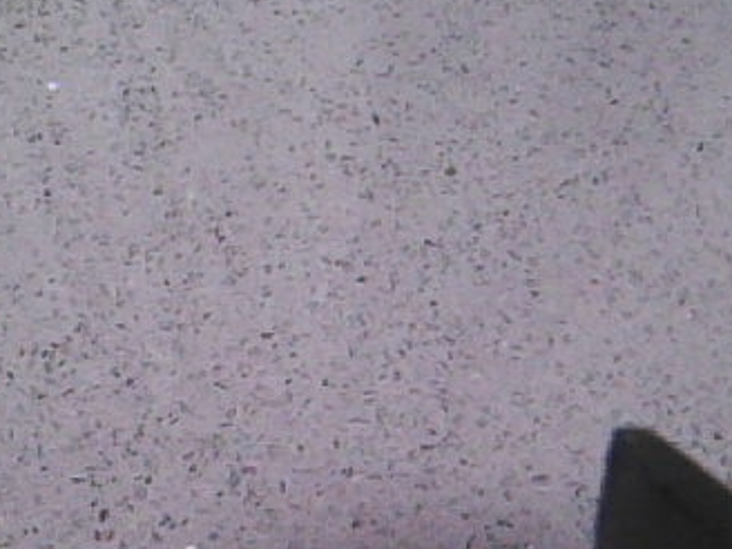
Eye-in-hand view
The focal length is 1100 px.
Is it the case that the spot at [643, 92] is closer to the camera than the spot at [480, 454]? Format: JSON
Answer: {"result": false}
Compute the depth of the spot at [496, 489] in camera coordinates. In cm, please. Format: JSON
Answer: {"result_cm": 26.7}
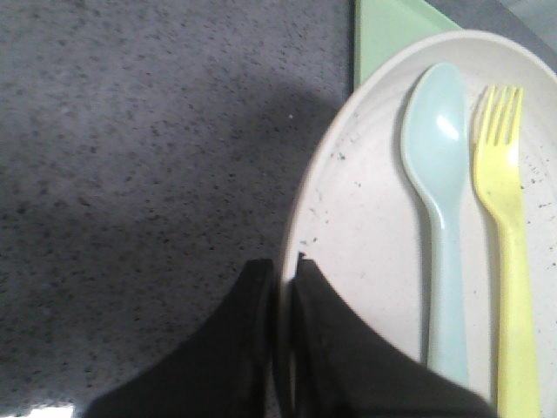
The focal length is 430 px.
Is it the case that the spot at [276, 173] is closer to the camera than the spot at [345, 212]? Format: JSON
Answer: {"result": false}
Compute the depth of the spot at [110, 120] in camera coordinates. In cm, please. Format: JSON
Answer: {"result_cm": 20.6}
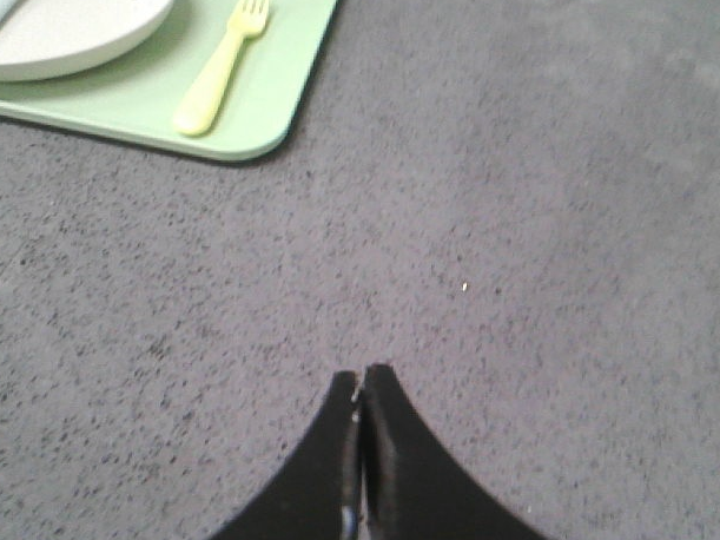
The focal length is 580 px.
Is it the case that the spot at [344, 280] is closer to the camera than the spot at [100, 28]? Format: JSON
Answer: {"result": true}
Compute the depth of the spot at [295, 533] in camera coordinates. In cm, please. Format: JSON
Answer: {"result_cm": 6.4}
